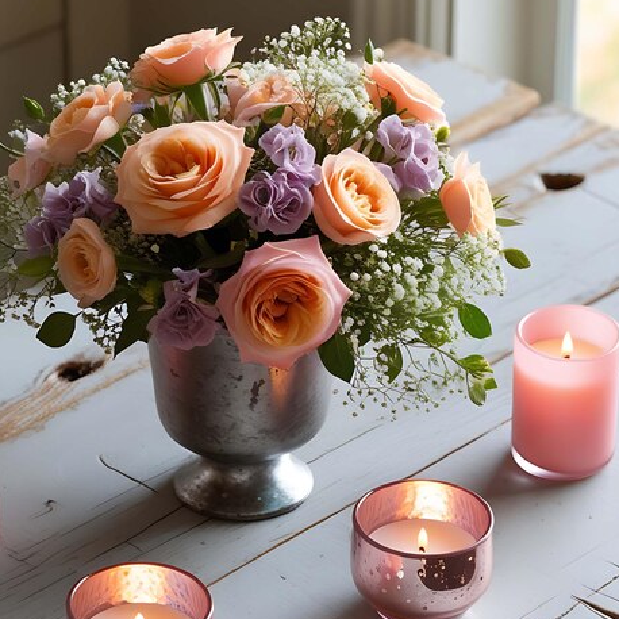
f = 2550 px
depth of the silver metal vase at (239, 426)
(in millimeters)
About 1644 mm

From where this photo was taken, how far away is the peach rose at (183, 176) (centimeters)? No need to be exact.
About 150 cm

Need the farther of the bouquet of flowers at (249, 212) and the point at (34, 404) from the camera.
The point at (34, 404)

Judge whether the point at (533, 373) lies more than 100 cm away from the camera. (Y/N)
Y

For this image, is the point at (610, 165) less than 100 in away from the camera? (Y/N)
Y

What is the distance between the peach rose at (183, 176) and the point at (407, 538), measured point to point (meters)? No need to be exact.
About 0.28 m

